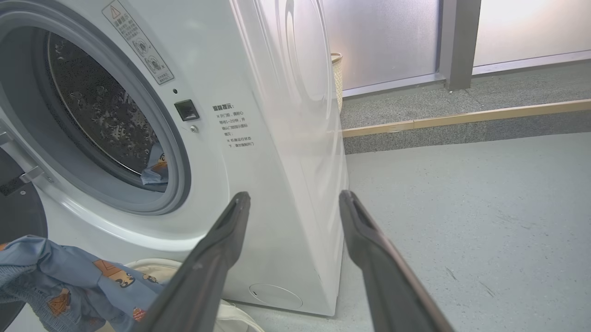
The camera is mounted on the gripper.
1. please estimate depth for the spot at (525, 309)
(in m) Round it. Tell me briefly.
The spot at (525, 309) has a depth from the camera of 0.38 m.
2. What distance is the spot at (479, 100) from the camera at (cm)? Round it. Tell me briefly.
The spot at (479, 100) lies at roughly 77 cm from the camera.
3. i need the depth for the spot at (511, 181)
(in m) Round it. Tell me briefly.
Relative to the camera, the spot at (511, 181) sits at a depth of 0.61 m.
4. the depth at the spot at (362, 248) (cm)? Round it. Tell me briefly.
Seen from the camera, the spot at (362, 248) lies at a depth of 8 cm.
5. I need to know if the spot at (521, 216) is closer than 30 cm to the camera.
no
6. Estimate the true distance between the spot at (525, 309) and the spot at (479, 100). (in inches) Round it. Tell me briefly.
The spot at (479, 100) lies at a distance from the spot at (525, 309) of about 26 in.
